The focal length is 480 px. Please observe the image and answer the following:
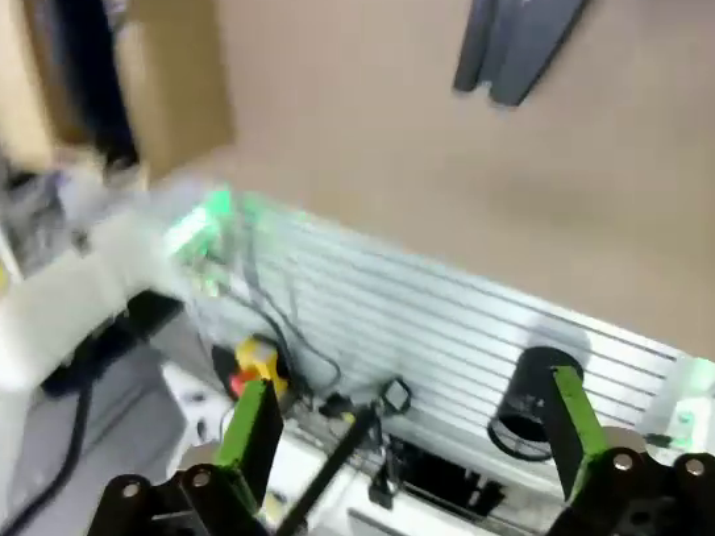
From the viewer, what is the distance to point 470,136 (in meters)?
0.256

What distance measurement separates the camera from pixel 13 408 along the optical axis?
18.54 inches

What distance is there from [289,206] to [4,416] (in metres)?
0.452

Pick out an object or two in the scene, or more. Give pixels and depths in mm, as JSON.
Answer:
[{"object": "stapler", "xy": [529, 3], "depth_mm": 171}]

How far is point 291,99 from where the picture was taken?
0.311m

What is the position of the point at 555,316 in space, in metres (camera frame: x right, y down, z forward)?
(0.206, 0.051, 0.472)

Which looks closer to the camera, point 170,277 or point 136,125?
point 136,125

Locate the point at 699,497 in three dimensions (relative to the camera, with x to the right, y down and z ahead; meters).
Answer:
(0.069, 0.047, 0.072)

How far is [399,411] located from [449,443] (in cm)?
10.3

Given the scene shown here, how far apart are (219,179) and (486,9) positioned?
0.287 metres

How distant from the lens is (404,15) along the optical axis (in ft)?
0.771

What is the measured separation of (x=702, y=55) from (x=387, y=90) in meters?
0.174

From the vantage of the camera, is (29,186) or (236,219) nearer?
(236,219)

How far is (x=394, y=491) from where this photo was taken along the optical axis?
0.677 m

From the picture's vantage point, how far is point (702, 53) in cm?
16.0

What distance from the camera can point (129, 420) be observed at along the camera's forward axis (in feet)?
11.474

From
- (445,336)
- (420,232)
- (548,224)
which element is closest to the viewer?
(548,224)

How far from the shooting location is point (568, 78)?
207mm
